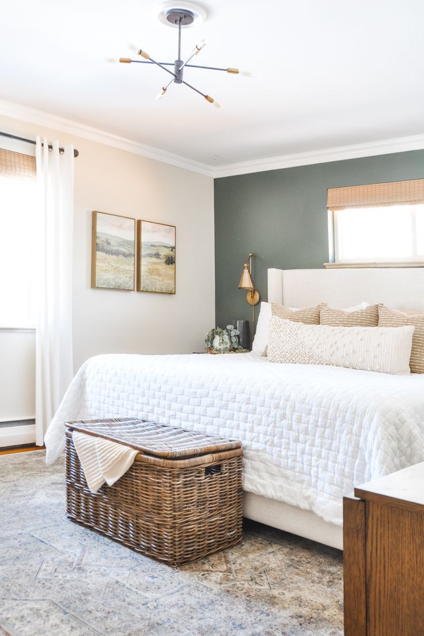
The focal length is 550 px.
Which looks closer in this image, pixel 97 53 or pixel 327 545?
pixel 327 545

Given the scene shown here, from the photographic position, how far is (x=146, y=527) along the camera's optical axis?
2160 mm

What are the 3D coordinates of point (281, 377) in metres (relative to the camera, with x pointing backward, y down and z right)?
(-2.47, 0.27, 0.31)

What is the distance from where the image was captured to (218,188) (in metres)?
5.68

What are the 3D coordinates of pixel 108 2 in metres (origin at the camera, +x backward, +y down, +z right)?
(-2.69, -1.55, -0.51)

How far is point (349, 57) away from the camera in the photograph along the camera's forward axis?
3.23 m

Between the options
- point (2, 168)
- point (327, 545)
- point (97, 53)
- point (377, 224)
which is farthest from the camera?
point (377, 224)

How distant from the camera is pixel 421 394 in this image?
7.02ft

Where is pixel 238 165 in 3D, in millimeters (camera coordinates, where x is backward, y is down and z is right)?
(-5449, -1523, 267)

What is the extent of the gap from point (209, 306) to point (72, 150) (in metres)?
2.10

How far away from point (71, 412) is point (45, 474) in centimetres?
49

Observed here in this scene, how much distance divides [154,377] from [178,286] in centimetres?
257

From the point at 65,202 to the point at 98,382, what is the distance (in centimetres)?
178

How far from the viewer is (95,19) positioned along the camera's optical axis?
2.85 metres

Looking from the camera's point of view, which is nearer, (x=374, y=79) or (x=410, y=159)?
(x=374, y=79)

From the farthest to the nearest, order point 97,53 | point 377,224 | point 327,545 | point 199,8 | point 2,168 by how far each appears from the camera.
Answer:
point 377,224 > point 2,168 > point 97,53 > point 199,8 > point 327,545

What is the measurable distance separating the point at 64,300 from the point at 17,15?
2008 millimetres

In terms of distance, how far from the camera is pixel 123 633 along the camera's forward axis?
5.20 feet

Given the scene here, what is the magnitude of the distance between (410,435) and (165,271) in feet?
11.4

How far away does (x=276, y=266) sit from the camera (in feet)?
17.3

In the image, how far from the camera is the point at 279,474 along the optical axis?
222cm

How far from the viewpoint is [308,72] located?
344cm
